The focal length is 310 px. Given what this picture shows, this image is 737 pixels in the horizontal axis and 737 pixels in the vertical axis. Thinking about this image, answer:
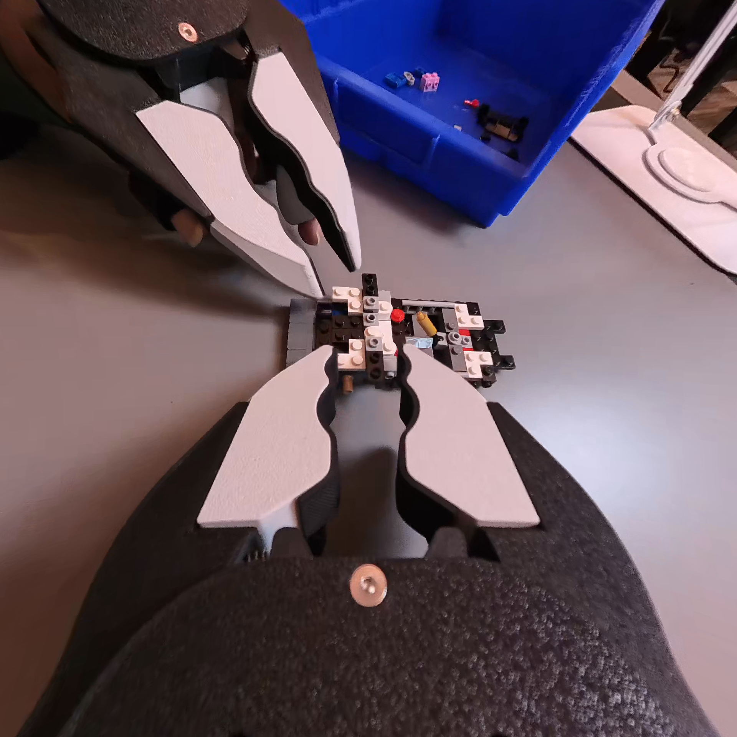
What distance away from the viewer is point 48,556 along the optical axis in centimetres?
11.6

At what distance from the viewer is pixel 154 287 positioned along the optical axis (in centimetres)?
17.0

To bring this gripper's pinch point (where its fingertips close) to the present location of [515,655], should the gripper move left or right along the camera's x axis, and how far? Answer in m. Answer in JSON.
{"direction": "right", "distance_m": 0.021}

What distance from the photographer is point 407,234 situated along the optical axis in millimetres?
220

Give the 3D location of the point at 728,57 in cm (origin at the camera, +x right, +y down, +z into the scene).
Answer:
(137.2, -118.8, 117.9)

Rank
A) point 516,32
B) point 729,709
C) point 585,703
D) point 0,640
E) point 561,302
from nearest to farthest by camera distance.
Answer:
point 585,703 → point 0,640 → point 729,709 → point 561,302 → point 516,32

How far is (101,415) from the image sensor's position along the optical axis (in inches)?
5.48

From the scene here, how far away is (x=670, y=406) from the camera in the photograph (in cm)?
19.3

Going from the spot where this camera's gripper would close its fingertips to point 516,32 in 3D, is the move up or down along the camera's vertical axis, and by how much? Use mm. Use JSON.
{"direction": "up", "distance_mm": 353}

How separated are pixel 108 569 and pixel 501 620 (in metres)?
0.067

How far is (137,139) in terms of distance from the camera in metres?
0.112

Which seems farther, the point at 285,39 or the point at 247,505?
the point at 285,39

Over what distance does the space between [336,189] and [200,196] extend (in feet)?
0.195

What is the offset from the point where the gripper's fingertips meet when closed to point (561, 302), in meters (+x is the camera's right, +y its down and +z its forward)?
(0.135, -0.038, 0.072)

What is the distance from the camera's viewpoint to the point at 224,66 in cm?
13.0

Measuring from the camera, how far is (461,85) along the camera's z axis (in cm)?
32.0

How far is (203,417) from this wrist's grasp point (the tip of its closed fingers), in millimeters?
84

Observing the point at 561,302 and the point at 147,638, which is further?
the point at 561,302

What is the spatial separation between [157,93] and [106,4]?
0.075ft

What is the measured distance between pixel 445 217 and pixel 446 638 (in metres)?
0.250

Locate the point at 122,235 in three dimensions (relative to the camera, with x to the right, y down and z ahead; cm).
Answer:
(-14.4, -7.8, 18.1)

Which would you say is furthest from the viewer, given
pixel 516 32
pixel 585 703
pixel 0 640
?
pixel 516 32

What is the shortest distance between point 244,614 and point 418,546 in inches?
4.29

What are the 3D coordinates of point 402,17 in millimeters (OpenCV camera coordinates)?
(33, -344, 303)

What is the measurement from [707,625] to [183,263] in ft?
1.056

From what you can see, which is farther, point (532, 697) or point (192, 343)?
point (192, 343)

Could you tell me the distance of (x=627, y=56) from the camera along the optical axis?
5.86 inches
